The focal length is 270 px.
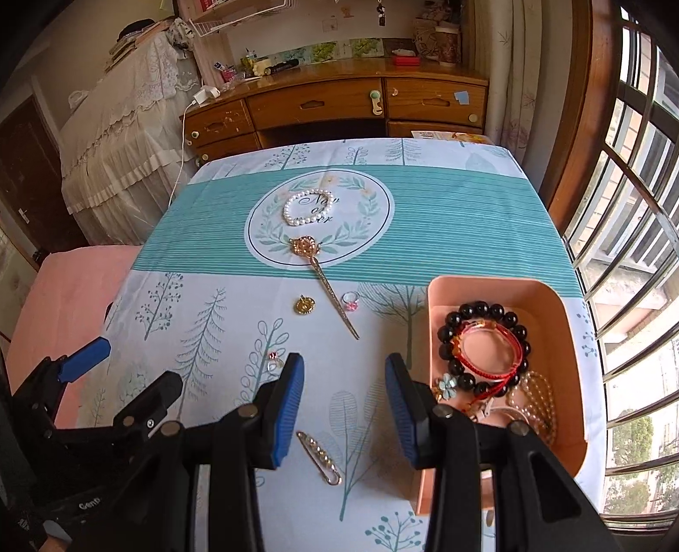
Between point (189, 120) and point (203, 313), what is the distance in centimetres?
101.9

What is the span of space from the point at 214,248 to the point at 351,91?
71.7 centimetres

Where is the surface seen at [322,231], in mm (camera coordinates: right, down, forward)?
(-20, -55, 323)

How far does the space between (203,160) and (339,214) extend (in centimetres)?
103.3

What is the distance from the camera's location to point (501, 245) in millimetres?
269

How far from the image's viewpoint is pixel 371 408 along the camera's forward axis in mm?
194

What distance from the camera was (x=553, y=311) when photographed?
17.7 centimetres

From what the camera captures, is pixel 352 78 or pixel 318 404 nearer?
pixel 318 404

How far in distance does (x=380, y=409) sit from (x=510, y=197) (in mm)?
335

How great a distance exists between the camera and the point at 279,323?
0.255 metres

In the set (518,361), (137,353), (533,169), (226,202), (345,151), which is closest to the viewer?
(518,361)

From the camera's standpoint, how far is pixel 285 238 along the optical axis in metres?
0.326

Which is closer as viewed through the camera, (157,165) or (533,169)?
(533,169)

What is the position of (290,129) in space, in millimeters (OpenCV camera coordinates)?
(-186, -556, 888)

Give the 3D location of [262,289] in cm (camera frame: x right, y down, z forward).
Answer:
(-8.5, 1.4, 28.4)

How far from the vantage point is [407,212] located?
1.054 ft

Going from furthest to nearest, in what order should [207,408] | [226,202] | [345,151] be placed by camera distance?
[345,151], [226,202], [207,408]

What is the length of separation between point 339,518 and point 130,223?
5.748 ft

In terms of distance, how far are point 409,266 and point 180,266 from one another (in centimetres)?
31.0

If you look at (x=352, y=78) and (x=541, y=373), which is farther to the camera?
(x=352, y=78)

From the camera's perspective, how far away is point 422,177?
364mm

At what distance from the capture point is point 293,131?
0.893 metres

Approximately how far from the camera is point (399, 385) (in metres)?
0.092
